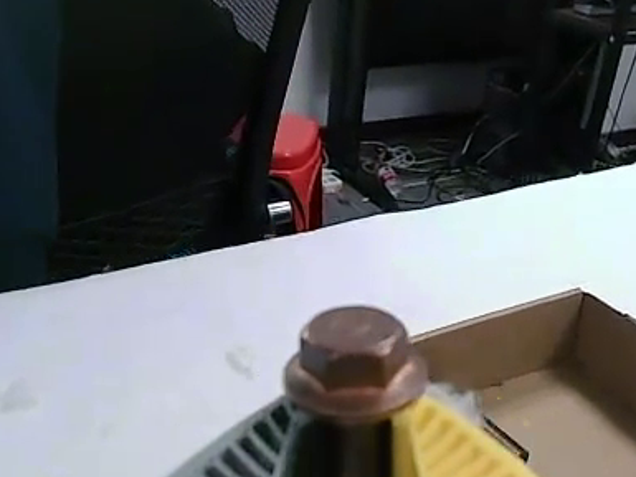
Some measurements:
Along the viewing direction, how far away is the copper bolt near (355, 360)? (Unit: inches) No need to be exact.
Roughly 4 in from the viewpoint.
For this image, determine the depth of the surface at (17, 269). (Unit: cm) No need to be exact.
Its depth is about 52 cm.
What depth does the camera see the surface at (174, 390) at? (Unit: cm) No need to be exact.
The depth is 40 cm.
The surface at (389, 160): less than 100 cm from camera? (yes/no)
No
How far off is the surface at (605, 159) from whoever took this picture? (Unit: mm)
Maybe 2400 mm.
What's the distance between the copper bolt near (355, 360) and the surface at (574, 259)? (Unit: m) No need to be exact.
Estimated: 0.48 m.
